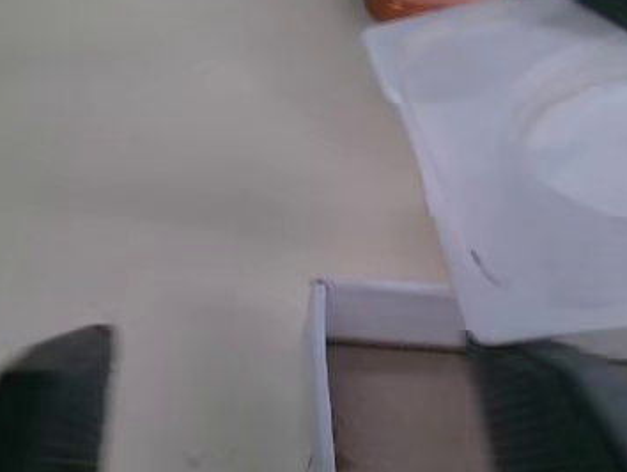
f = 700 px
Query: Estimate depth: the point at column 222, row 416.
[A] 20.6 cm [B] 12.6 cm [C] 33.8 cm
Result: B
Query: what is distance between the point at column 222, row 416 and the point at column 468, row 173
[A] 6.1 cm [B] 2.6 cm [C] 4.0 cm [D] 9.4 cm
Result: A
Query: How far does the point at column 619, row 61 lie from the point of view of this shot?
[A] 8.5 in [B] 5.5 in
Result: B
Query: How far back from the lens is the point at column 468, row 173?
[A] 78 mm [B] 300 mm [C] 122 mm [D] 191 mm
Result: C
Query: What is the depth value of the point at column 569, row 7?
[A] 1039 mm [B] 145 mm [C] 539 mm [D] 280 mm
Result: B
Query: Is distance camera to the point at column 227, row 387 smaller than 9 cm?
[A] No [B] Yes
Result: A
